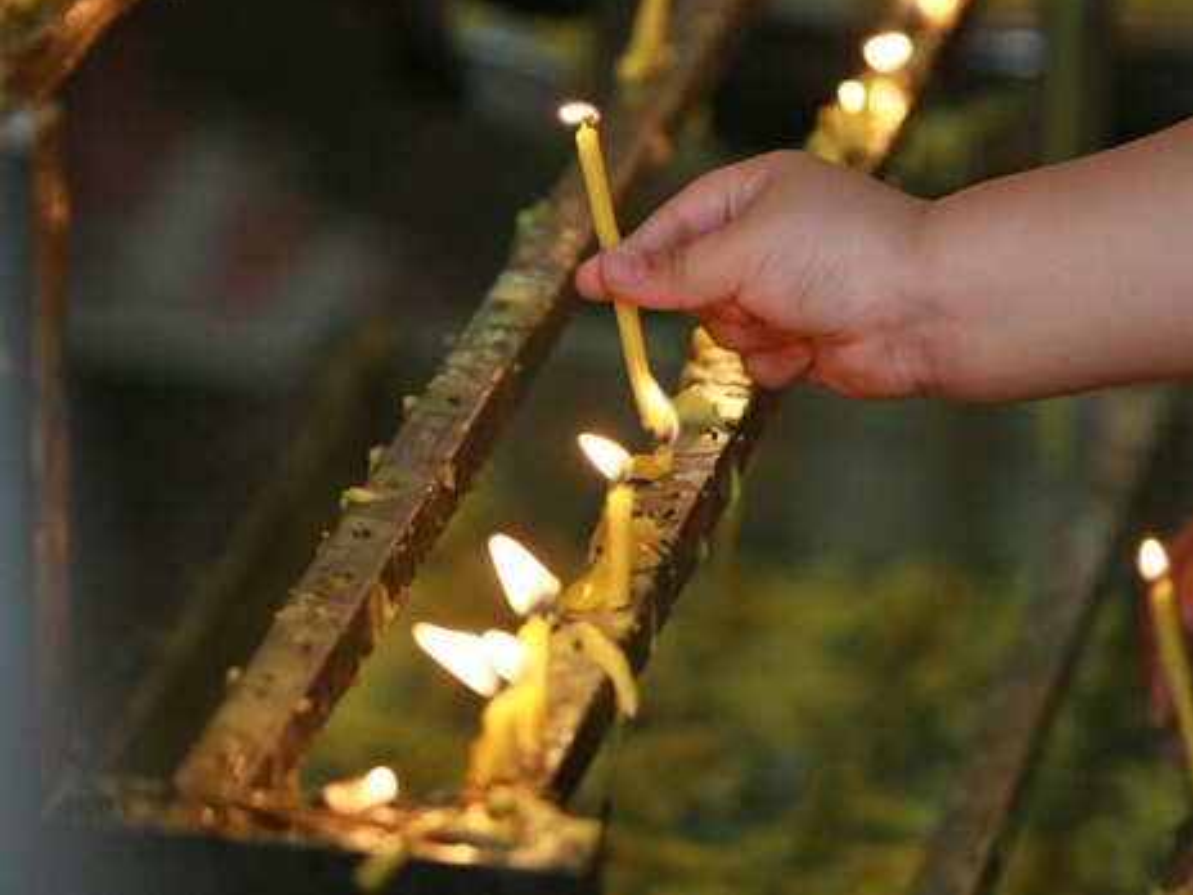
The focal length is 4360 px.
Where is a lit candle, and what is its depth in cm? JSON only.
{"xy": [610, 243], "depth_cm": 146.5}
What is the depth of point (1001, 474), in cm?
205.9
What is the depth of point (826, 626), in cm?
203.9
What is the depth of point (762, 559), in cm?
207.9
